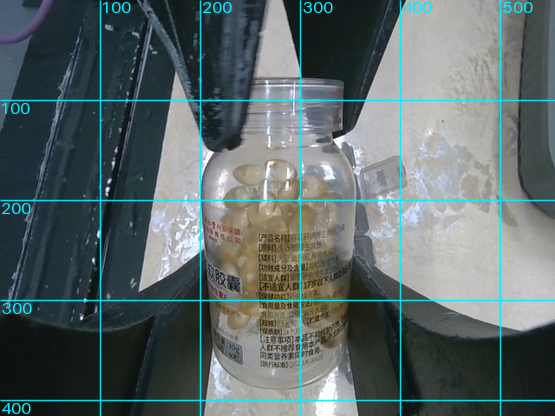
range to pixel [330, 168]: 99 mm.
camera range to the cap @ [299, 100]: 89 mm.
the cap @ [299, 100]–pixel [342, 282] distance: 58 mm.
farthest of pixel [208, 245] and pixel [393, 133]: Pixel [393, 133].
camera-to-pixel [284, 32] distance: 361 mm.
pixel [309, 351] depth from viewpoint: 105 mm.
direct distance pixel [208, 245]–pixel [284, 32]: 325 mm.
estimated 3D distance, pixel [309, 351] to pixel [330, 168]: 56 mm.
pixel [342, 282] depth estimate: 109 mm.
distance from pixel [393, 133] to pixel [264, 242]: 279 mm.
